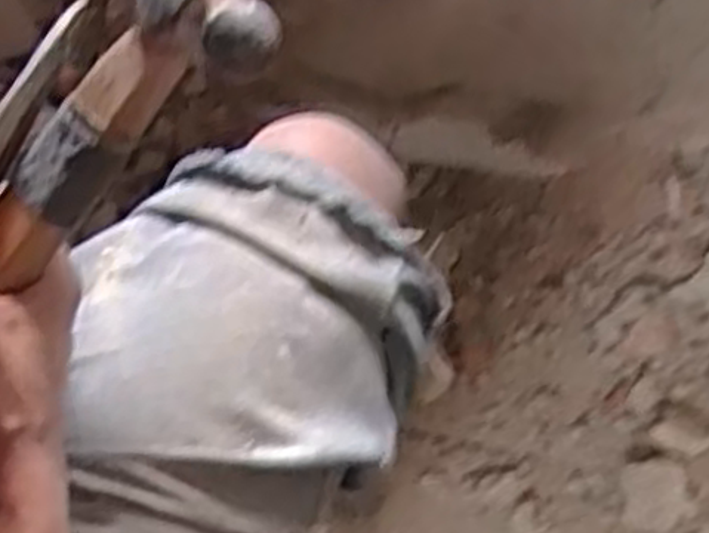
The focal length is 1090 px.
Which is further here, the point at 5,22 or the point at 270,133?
the point at 5,22

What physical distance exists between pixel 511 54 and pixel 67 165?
0.34m

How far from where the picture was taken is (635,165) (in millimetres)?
794

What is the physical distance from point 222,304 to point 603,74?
323 mm

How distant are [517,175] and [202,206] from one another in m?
0.33

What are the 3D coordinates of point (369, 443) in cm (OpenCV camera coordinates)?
(0.6, 8.3, 51.6)

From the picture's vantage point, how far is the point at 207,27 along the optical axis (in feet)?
1.30

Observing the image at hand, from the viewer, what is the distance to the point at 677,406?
0.79 m

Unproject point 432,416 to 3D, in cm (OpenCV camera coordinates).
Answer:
(5.4, 10.4, 77.3)

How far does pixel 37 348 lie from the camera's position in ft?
1.42

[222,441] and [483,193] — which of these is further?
[483,193]

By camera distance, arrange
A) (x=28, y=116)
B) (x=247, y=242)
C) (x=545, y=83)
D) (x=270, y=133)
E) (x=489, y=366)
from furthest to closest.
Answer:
(x=489, y=366) → (x=545, y=83) → (x=270, y=133) → (x=247, y=242) → (x=28, y=116)

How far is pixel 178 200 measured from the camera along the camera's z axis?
557 mm

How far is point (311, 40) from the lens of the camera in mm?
724

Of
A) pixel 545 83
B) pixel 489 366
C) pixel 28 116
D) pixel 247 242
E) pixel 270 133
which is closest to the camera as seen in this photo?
pixel 28 116

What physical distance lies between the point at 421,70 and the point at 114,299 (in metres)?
0.29

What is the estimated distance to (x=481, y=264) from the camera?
803 mm

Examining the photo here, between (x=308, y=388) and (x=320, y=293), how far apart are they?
4.7 cm

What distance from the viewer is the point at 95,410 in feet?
1.56

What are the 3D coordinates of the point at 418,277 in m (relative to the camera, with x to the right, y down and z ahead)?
(0.031, 0.005, 0.545)

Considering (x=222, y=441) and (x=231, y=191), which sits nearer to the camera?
(x=222, y=441)

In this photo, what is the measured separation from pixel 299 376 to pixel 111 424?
0.09m

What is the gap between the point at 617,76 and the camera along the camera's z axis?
70.2cm
